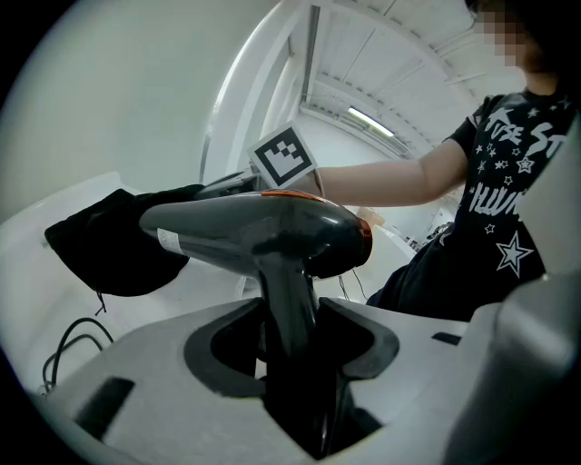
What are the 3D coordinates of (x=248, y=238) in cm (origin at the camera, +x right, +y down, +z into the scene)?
(-3.2, 0.5, 10.1)

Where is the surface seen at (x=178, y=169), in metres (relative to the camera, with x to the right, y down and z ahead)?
(-0.663, -0.372, 0.642)

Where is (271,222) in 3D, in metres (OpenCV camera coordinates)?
(-0.013, -0.006, 0.099)

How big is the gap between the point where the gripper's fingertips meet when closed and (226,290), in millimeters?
104

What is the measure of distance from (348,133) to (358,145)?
43.9 centimetres

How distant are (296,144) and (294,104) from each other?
3.256 meters

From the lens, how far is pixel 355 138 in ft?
10.588

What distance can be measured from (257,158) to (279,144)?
3.1 cm

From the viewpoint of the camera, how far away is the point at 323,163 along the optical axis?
12.015 feet

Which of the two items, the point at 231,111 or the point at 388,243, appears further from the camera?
the point at 388,243

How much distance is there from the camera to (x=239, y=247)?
0.103 m

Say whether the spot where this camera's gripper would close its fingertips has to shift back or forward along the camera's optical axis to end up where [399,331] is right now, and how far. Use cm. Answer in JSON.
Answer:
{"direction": "back", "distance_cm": 6.1}

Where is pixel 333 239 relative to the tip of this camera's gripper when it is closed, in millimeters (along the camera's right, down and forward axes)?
(25, -48, -10)

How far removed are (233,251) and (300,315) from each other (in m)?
0.069

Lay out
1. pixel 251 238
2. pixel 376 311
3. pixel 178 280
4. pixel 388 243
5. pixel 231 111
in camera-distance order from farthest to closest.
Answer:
pixel 388 243
pixel 231 111
pixel 178 280
pixel 251 238
pixel 376 311

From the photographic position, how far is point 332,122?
3.042 m

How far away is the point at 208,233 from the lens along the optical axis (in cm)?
10.4

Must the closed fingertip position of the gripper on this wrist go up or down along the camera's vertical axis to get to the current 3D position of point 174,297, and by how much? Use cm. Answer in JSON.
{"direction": "down", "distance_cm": 3.1}

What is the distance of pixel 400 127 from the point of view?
2.049 meters

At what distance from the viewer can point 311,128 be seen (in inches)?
128.44

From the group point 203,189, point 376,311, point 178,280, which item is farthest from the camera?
point 203,189

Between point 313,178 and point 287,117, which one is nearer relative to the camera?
point 313,178

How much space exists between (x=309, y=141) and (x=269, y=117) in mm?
2273

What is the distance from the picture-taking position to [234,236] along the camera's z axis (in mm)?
102

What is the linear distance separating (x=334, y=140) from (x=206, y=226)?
4329 mm

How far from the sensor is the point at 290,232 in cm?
9.8
